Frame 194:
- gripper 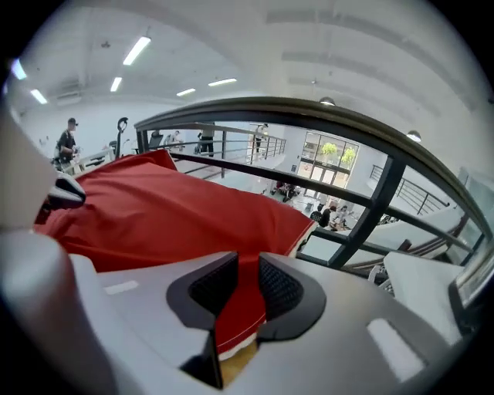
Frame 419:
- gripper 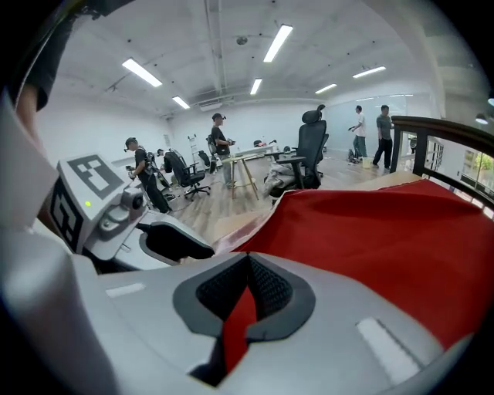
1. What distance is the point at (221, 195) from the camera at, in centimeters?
~252.3 centimetres
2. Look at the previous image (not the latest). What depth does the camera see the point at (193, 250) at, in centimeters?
~14.0 centimetres
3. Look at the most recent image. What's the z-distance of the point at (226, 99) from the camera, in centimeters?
~432.5 centimetres
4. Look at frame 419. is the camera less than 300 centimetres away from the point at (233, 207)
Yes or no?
yes
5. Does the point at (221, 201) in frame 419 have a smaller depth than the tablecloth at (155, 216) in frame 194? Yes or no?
no
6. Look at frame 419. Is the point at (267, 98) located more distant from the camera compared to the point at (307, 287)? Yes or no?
yes
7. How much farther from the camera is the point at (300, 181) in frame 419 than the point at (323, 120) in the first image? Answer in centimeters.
68.1 centimetres
